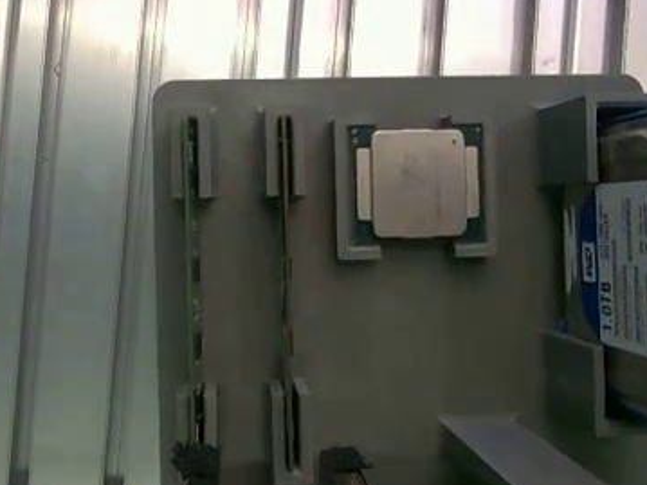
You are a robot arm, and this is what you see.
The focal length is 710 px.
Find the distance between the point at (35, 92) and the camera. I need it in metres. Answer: 0.281 m
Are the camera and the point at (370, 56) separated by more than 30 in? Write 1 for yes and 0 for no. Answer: 0
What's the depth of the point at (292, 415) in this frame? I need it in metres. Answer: 0.281 m
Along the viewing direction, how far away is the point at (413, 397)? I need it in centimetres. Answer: 30.4 cm
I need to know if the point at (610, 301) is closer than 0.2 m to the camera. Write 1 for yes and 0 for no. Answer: 0
